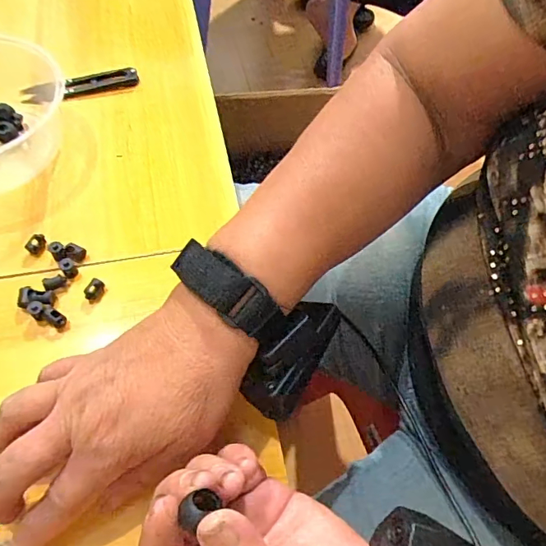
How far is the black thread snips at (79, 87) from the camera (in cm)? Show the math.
Edge pixels: (21, 97), (138, 75)
True size ≈ 10.9 cm
Apparent size = √((138 − 21)² + (97 − 75)²) = 119 px
Focal length ≈ 470 px
Distance from the camera = focal length × true size / apparent size = 470 × 10.9 / 119 = 43.1 cm
